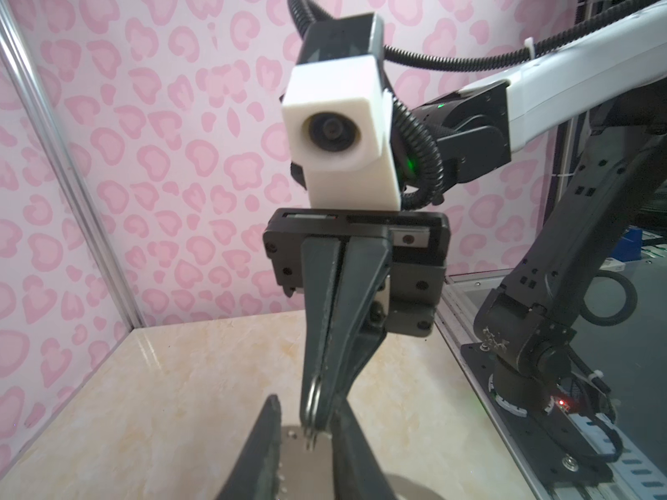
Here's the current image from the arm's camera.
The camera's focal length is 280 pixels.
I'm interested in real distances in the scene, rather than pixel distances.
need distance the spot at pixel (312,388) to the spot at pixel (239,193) roughly 57 centimetres
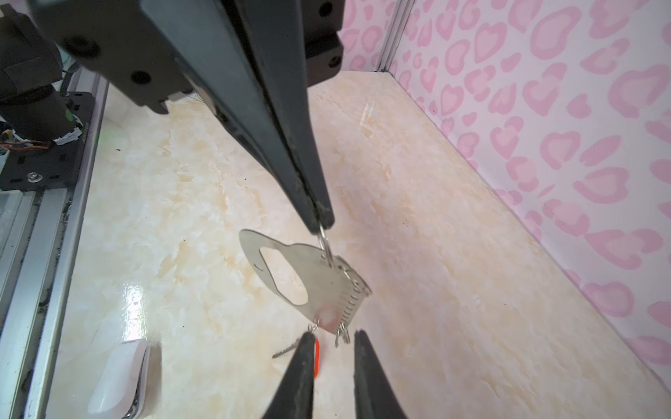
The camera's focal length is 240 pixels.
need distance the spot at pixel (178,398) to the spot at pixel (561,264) roughly 64 centimetres
